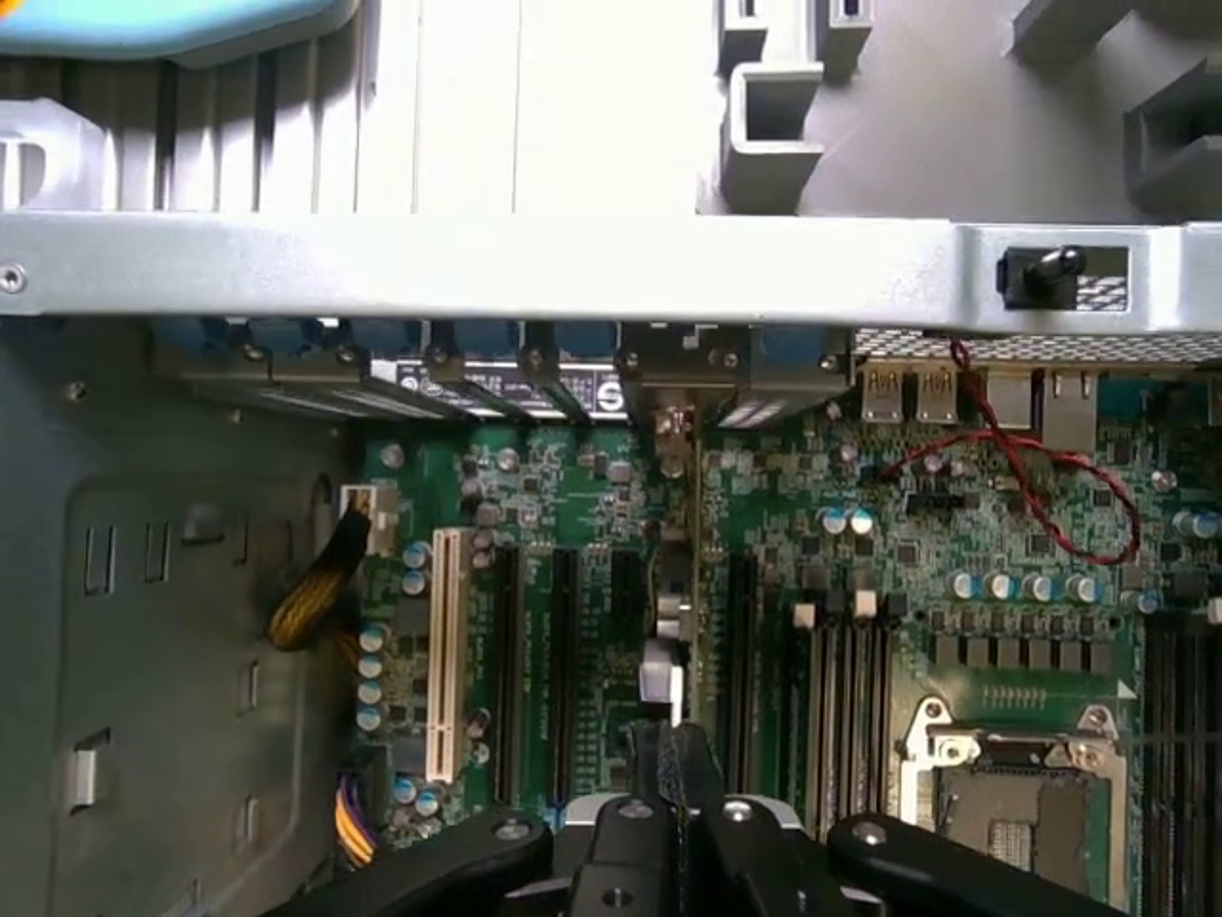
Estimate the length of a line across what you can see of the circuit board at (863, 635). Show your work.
Actual span ~ 27.4 cm
Edges: (366, 618), (1146, 646)
Apparent span = sqrt((1146 - 366)**2 + (646 - 618)**2) = 781 px
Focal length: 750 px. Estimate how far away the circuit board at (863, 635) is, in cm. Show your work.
Depth = focal length * actual span / apparent span = 750 * 27.4 / 781 = 26.3 cm
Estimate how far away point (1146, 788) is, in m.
0.256
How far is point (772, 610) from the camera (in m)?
0.264
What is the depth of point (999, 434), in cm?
22.8
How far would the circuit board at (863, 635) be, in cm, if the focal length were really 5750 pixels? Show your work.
Depth = focal length * actual span / apparent span = 5750 * 27.4 / 781 = 201.7 cm
